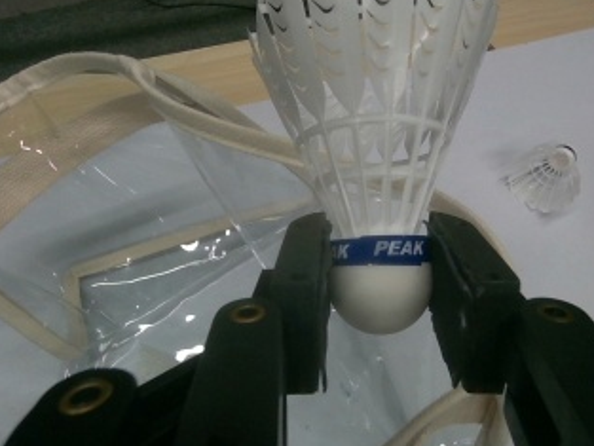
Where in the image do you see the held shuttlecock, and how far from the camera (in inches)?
(382, 173), 4 inches
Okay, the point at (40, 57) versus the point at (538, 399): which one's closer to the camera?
point at (538, 399)
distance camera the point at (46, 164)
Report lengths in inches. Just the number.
10
